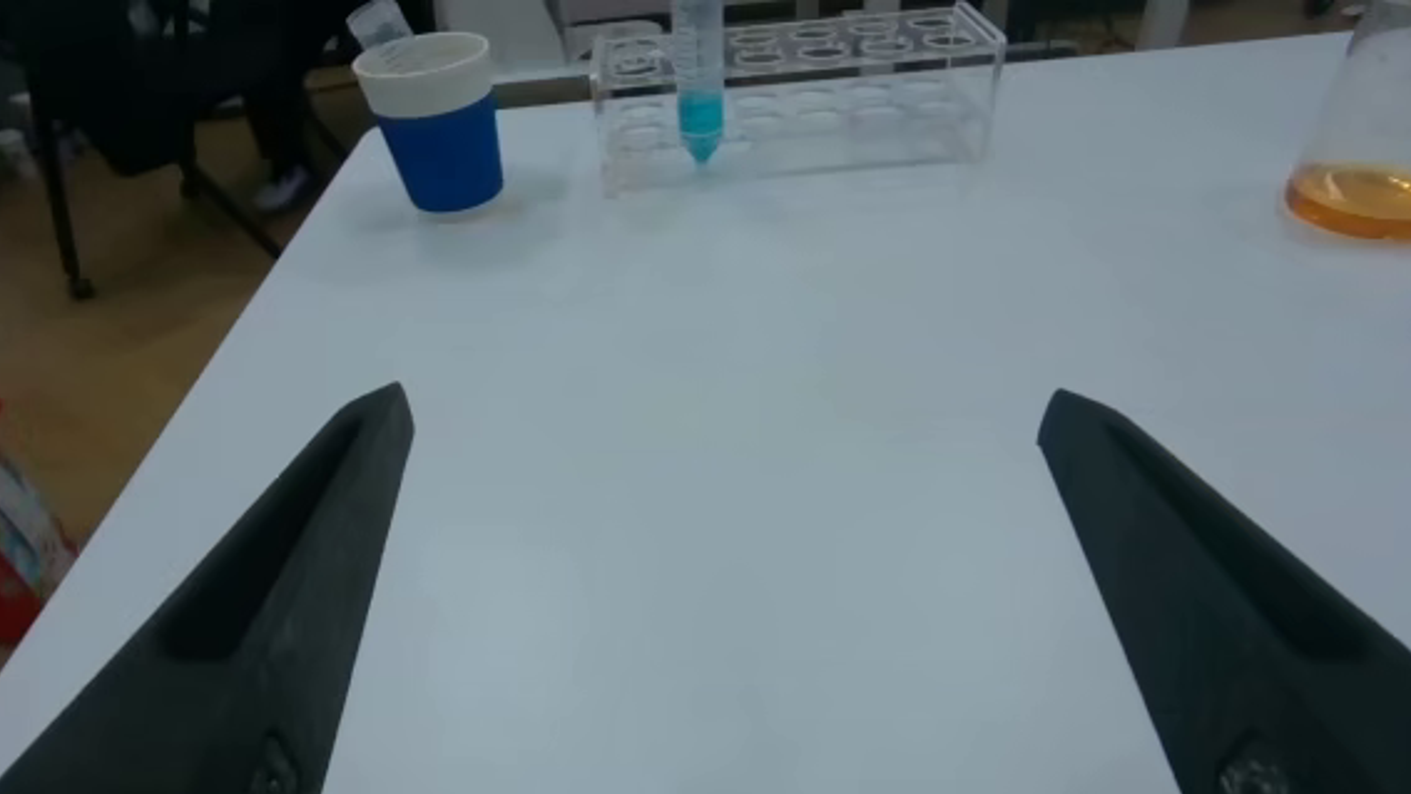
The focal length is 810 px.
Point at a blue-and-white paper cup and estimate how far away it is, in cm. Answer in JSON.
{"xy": [424, 75], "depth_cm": 42.6}
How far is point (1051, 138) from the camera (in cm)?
51.5
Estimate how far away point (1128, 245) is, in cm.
41.5
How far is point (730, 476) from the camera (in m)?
0.316
